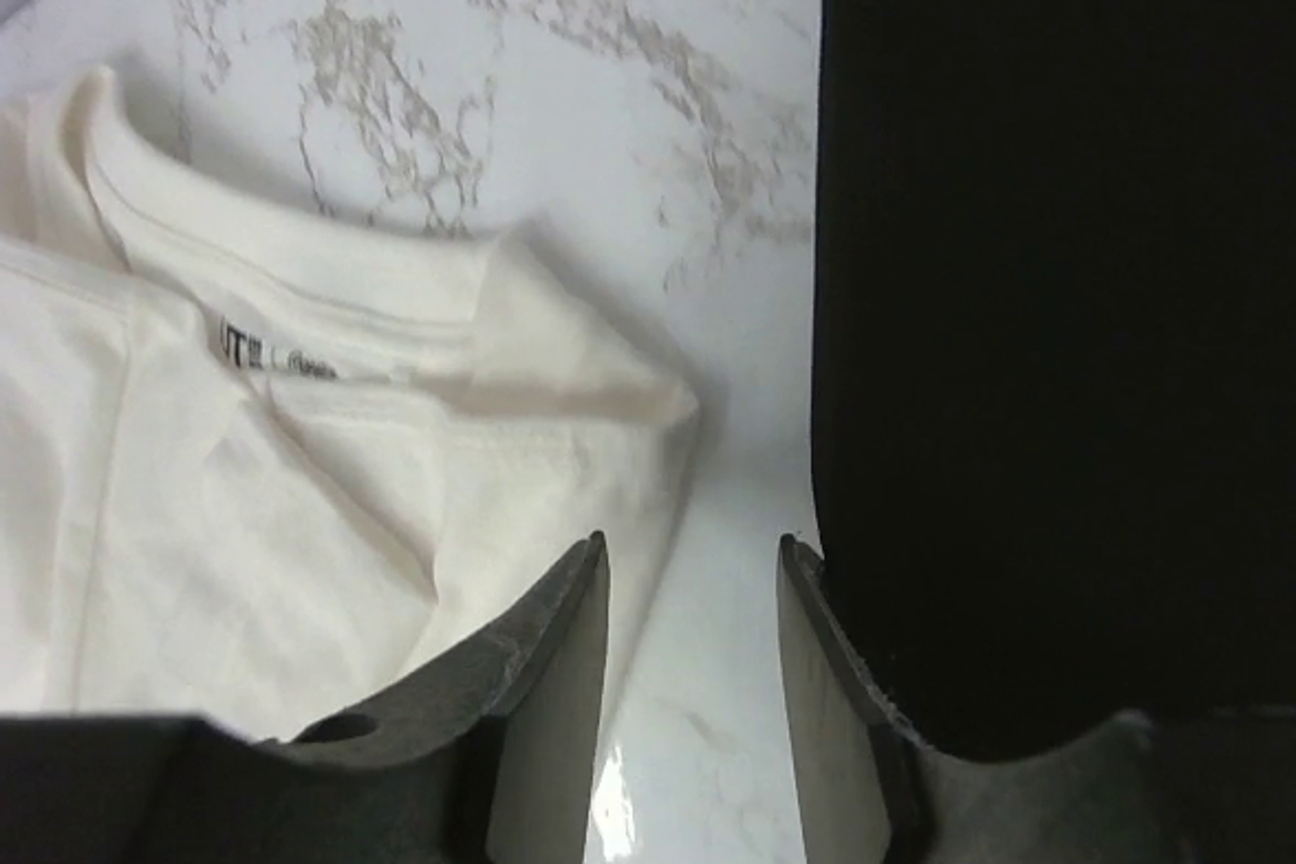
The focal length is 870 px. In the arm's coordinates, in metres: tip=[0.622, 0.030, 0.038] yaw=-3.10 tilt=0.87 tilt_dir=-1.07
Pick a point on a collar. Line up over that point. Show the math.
Collar: at (333, 331)
Where the gripper would land: (738, 537)
Offset right in the image ≈ -0.117 m
Offset up in the image ≈ 0.041 m
Image right, in the arm's axes = (cos(yaw), sin(yaw)) = (cos(-3.10), sin(-3.10)) = (-0.999, -0.042)
Image up, in the arm's axes = (-sin(yaw), cos(yaw)) = (0.042, -0.999)
Move = offset right * image right + offset up * image up = -0.117 * (-0.999, -0.042) + 0.041 * (0.042, -0.999) = (0.119, -0.036) m
Goal = tip + move = (0.622, 0.030) + (0.119, -0.036) = (0.741, -0.006) m
Distance to move = sqrt(0.119^2 + (-0.036)^2) = 0.124 m
Lined up before moving (within 0.02 m)? 0.124 >= 0.02, so no
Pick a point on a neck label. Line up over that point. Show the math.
Neck label: at (250, 340)
Where the gripper would land: (738, 537)
Offset right in the image ≈ -0.145 m
Offset up in the image ≈ 0.039 m
Image right, in the arm's axes = (cos(yaw), sin(yaw)) = (cos(-3.10), sin(-3.10)) = (-0.999, -0.042)
Image up, in the arm's axes = (-sin(yaw), cos(yaw)) = (0.042, -0.999)
Move = offset right * image right + offset up * image up = -0.145 * (-0.999, -0.042) + 0.039 * (0.042, -0.999) = (0.146, -0.033) m
Goal = tip + move = (0.622, 0.030) + (0.146, -0.033) = (0.768, -0.003) m
Distance to move = sqrt(0.146^2 + (-0.033)^2) = 0.150 m
Lined up before moving (within 0.02 m)? 0.150 >= 0.02, so no
